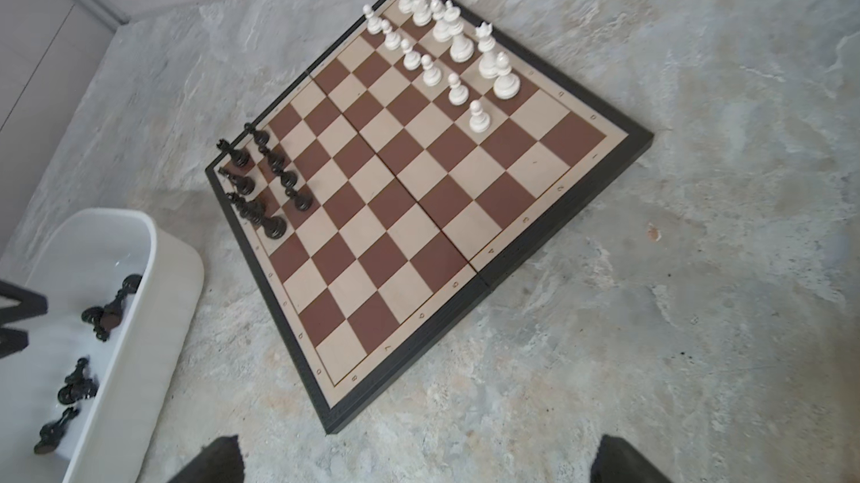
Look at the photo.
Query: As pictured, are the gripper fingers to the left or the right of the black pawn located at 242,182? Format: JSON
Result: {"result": "right"}
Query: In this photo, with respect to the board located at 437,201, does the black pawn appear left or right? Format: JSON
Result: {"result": "left"}
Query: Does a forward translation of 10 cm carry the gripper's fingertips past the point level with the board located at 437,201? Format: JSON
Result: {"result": false}
